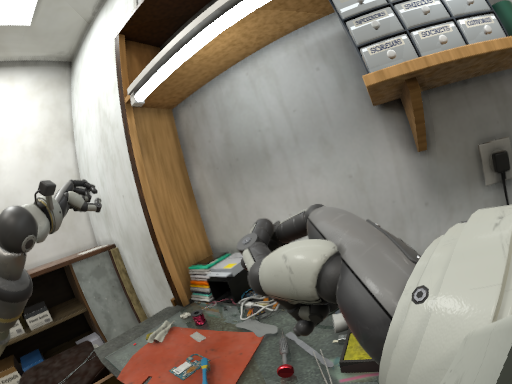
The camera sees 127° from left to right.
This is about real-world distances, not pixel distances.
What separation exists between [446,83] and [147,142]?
74.9 cm

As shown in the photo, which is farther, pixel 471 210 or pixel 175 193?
pixel 175 193

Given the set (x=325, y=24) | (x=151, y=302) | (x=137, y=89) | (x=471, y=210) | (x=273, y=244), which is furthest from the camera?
(x=151, y=302)

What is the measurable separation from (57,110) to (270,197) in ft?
6.299

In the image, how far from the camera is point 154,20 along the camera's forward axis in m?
0.550

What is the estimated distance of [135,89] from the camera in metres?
0.469

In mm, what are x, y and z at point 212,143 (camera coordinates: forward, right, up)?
(645, -124, 139)

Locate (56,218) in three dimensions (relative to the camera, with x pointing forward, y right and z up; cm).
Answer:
(27.2, -31.9, -4.2)

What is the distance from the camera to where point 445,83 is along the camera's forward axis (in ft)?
0.990

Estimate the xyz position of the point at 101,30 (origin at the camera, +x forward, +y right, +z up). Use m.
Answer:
(0.999, -0.995, 1.040)

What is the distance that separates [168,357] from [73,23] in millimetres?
2110

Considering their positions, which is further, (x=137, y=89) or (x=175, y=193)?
(x=175, y=193)

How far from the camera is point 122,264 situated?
3.887 feet

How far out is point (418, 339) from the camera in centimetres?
2.9

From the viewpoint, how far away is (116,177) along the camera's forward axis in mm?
1031

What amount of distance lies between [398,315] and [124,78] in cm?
75.1

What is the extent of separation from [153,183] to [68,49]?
1883mm

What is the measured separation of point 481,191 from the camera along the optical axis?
12.16 inches

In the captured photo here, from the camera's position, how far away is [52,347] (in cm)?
88.7

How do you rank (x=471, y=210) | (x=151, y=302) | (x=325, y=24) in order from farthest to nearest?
(x=151, y=302), (x=325, y=24), (x=471, y=210)

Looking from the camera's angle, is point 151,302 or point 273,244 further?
point 151,302

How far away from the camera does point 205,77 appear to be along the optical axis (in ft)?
1.891

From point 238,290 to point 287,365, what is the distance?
303mm
